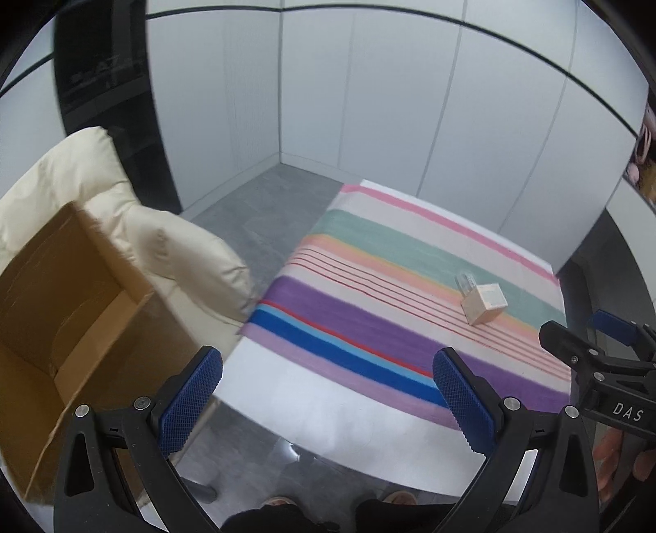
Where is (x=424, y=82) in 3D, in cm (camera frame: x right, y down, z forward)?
(42.1, -83.5, 77.8)

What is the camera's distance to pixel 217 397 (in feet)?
0.858

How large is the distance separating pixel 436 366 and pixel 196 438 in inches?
30.56

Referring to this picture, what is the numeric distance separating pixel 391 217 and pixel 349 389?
348mm

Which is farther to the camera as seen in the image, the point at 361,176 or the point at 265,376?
the point at 361,176

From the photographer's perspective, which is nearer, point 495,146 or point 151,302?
point 151,302

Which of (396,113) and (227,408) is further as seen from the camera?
(396,113)

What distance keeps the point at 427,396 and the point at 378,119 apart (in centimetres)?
118.7

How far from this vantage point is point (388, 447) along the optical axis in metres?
0.237

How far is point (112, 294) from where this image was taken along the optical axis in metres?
0.356

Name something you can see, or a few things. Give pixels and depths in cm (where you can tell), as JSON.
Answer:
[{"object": "brown cardboard box", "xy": [74, 311]}, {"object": "cream cushioned chair", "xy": [135, 221], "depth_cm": 36.2}]

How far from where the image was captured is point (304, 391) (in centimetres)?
27.7

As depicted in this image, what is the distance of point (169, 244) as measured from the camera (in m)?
0.335

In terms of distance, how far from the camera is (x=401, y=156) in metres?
1.106

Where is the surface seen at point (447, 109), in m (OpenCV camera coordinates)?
(0.524, -0.721, 0.816)

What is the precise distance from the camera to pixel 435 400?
274 millimetres

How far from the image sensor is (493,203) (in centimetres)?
98.2

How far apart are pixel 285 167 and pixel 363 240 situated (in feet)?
4.191
